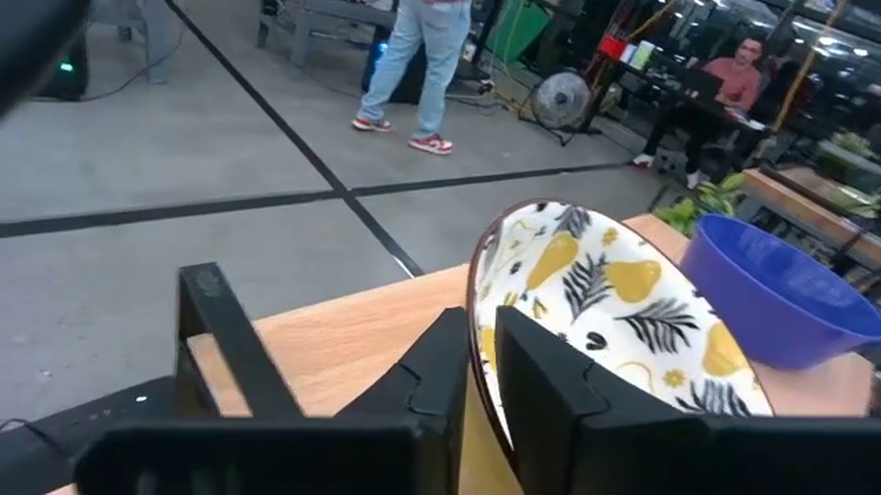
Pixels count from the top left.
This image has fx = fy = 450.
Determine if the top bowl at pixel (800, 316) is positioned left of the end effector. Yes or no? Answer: no
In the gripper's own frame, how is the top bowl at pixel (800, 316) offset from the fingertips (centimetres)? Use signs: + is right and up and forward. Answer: (18.9, -6.3, 12.3)
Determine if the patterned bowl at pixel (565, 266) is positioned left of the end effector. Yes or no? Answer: no
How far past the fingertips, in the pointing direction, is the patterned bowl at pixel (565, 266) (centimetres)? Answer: 6.4
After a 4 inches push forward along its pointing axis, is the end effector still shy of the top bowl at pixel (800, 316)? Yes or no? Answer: yes
